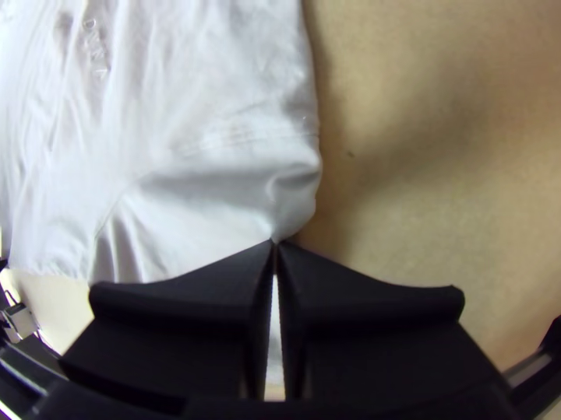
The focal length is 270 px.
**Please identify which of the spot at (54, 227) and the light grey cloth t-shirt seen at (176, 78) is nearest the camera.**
the light grey cloth t-shirt seen at (176, 78)

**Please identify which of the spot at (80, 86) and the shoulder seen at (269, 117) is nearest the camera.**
the shoulder seen at (269, 117)

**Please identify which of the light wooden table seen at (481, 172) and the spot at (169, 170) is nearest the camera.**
the light wooden table seen at (481, 172)

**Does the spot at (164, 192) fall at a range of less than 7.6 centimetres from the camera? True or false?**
false

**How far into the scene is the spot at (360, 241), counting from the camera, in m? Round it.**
0.13 metres

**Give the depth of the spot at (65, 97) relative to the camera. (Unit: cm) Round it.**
16 centimetres

